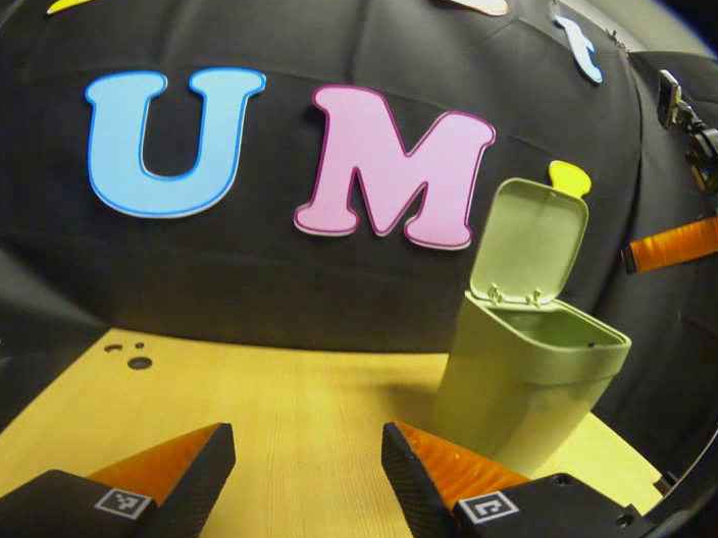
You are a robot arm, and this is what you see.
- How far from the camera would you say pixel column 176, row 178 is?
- Approximately 48.0cm.
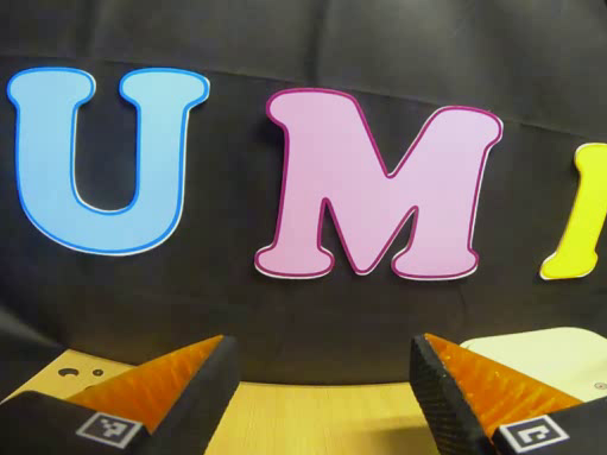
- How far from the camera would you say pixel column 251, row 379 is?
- Approximately 68.7cm.
